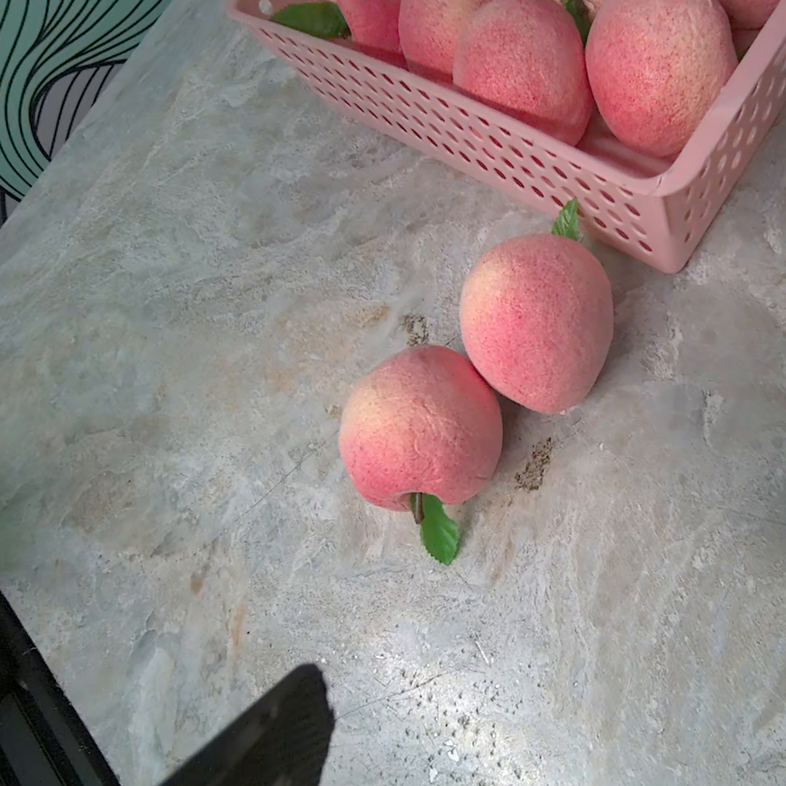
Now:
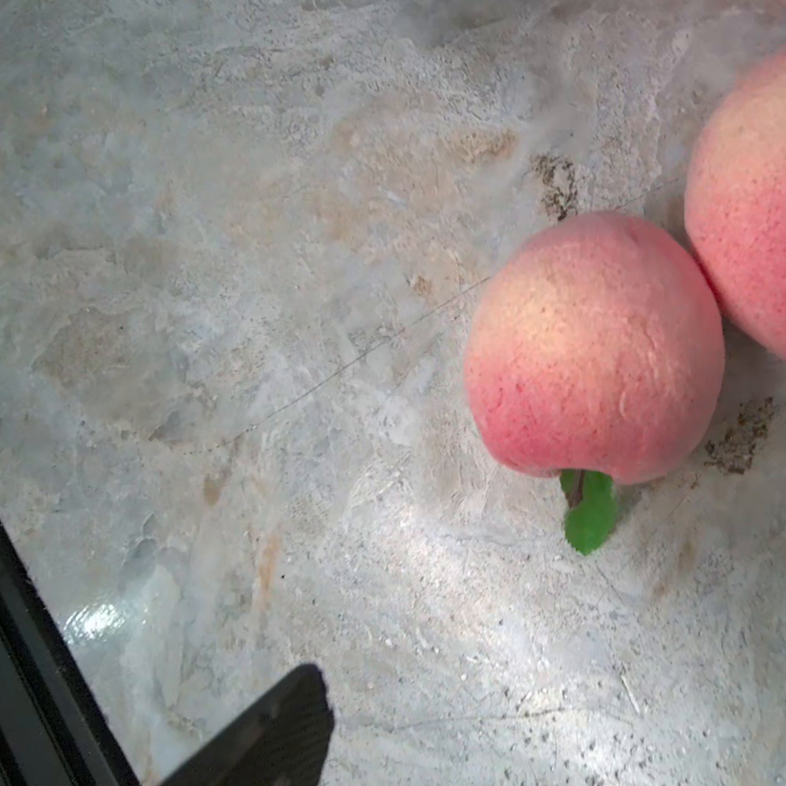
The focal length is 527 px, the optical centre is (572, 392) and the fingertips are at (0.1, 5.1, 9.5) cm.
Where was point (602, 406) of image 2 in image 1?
[404, 449]
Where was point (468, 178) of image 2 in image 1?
[361, 337]
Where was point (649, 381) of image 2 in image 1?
[429, 431]
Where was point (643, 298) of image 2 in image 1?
[422, 388]
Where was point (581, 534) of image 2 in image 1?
[440, 549]
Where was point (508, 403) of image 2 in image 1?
[358, 459]
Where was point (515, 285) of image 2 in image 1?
[357, 394]
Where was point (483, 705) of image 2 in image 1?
[388, 687]
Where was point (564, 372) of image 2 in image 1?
[381, 434]
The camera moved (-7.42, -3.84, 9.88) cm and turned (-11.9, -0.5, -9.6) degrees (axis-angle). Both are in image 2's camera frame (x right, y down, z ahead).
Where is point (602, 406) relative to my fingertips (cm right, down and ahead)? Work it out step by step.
Match in image 1: (404, 449)
Lens distortion: small
Corrected for the turn = (404, 449) rotated by (11.9, 0.5, 9.6) degrees = (410, 311)
Parallax in x = 410 − 602 = -192 px
Pixels from centre = 410 − 572 = -162 px
Depth = (focal length × move right − pixels from centre × move ahead) ÷ parallax = (527 × (-7.42) − (-162) × 9.88) ÷ (-192) = (-3910.34 − (-1600.56)) ÷ (-192) = -2309.78 ÷ (-192) = 12.0 cm
Right of the camera = (x − centre x) × depth ÷ focal length = (602 − 572) × 12.0 ÷ 527 = 0.7 cm
Down from the camera = (y − centre y) × depth ÷ focal length = (406 − 392) × 12.0 ÷ 527 = 0.3 cm
From the fingertips = (right, down, depth) − fingertips = (0.7, 0.3, 12.0) − (0.1, 5.1, 9.5) = (0.6, -4.8, 2.5) cm
If I closed now, would that point be between the fingertips? no
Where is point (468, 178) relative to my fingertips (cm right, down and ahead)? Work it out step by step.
Match in image 1: (361, 337)
Lens distortion: small
Corrected for the turn = (361, 337) rotated by (11.9, 0.5, 9.6) degrees = (378, 187)
Parallax in x = 378 − 468 = -90 px
Pixels from centre = 378 − 572 = -194 px
Depth = (focal length × move right − pixels from centre × move ahead) ÷ parallax = (527 × (-7.42) − (-194) × 9.88) ÷ (-90) = (-3910.34 − (-1916.72)) ÷ (-90) = -1993.62 ÷ (-90) = 22.2 cm
Right of the camera ≈ -4.4 cm
Down from the camera ≈ -8.4 cm
From the fingertips = (right, down, depth) − fingertips = (-4.4, -8.4, 22.2) − (0.1, 5.1, 9.5) = (-4.5, -13.5, 12.7) cm
If I closed now, would that point be between the fingertips? no
